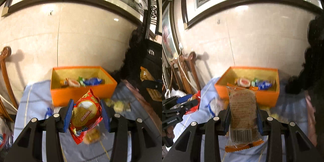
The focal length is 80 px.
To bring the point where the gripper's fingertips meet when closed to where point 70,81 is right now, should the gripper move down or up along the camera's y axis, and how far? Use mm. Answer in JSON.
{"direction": "up", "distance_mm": 34}

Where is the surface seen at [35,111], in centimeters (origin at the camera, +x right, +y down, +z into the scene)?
(-23.1, 15.0, 31.1)

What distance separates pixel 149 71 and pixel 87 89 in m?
0.461

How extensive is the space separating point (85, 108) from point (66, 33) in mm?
414

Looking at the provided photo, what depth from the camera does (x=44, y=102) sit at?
0.368 metres

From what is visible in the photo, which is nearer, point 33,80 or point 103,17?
point 103,17

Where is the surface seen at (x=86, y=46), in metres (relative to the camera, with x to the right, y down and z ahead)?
(0.028, -0.212, 0.442)

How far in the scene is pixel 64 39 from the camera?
39.1 centimetres

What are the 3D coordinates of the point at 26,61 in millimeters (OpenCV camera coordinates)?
(-358, -124, 395)

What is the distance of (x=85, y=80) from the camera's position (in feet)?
1.701

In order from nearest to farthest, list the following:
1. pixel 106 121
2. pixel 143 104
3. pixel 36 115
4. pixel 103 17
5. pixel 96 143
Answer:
pixel 106 121 → pixel 96 143 → pixel 36 115 → pixel 103 17 → pixel 143 104

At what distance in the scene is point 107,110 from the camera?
0.090 meters

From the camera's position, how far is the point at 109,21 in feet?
1.184

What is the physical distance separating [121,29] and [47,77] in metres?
0.624

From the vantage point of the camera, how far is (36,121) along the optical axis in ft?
0.230

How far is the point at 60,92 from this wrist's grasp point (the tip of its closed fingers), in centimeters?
20.1

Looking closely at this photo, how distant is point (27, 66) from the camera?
0.415m

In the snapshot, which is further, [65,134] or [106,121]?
[65,134]

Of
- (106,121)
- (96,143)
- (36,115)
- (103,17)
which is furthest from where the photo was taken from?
(103,17)

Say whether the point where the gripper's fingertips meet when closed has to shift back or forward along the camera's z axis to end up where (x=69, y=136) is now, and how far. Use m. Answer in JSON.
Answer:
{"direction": "forward", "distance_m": 0.117}

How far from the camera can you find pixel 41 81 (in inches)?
19.57

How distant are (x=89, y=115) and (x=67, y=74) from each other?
16.81 inches

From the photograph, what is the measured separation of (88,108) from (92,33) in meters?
0.440

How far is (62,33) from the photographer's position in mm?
366

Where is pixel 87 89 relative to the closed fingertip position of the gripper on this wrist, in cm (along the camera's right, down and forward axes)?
(1.9, -0.2, 20.5)

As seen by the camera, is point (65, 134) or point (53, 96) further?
point (53, 96)

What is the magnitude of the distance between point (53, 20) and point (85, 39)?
22.7 cm
